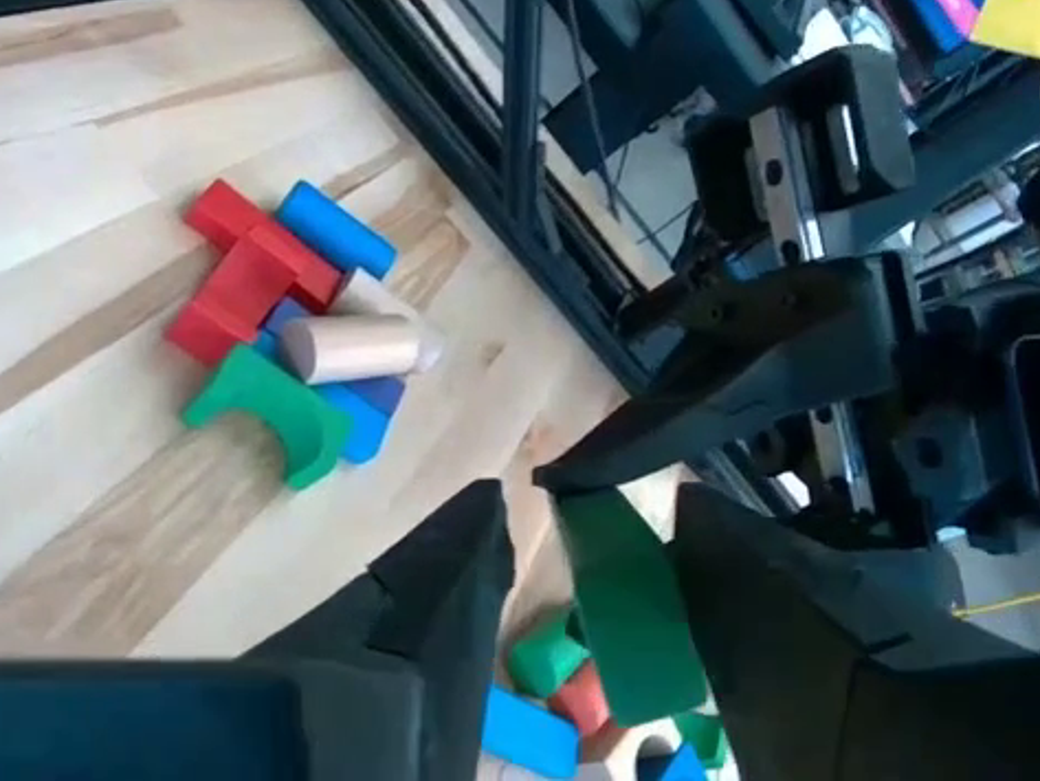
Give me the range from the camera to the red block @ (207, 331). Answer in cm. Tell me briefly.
The z-distance from the camera to the red block @ (207, 331) is 30 cm.
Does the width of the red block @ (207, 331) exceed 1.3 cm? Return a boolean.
true
